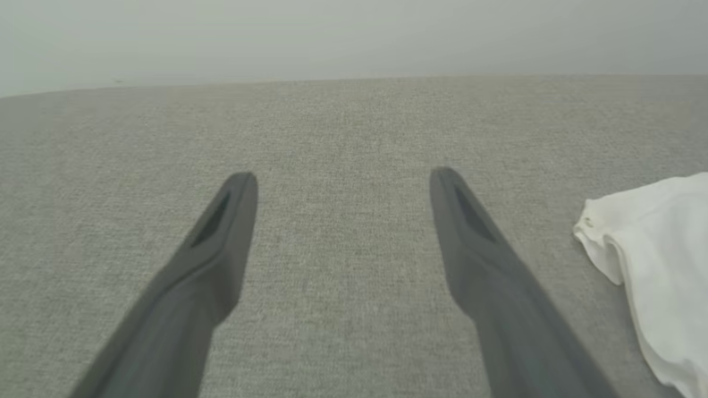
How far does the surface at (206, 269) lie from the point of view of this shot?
8.0 cm

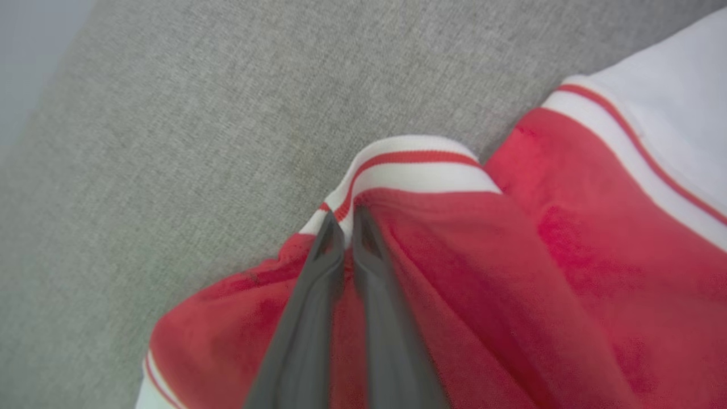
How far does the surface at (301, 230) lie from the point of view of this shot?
10.1 cm

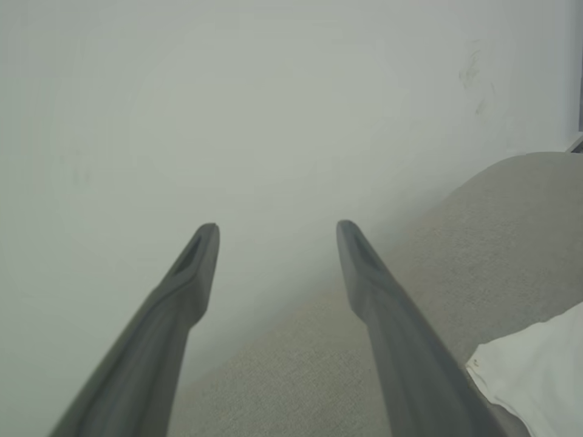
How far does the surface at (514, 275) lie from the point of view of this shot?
30.6 cm

